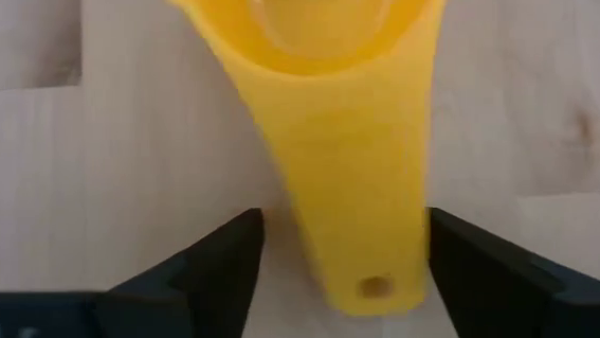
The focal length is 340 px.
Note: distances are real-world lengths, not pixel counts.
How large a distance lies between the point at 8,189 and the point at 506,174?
0.158 metres

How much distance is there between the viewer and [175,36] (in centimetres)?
11.1

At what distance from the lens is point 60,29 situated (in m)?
0.112

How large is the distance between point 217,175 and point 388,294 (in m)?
0.063

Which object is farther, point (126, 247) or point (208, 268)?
point (126, 247)

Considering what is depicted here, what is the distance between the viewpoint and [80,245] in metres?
0.109

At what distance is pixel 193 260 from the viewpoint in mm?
70

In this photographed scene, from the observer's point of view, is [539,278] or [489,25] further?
[489,25]

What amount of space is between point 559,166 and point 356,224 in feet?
0.235

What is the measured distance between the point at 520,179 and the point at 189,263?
10.1 cm

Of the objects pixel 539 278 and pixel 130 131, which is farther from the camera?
pixel 130 131

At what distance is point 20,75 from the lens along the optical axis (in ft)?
0.366

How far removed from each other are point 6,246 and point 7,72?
0.183 ft

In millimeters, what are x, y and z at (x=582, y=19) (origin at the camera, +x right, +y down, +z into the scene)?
(93, -49, 108)

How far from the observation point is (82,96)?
0.111 meters

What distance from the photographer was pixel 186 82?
0.110m

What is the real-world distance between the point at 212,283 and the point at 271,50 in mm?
67

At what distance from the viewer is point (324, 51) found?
10.2 cm

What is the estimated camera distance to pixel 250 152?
0.357ft

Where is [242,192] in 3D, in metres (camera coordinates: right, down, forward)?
(-0.018, 0.007, 0.108)

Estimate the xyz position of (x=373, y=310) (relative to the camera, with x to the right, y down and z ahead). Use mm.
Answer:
(22, 42, 102)
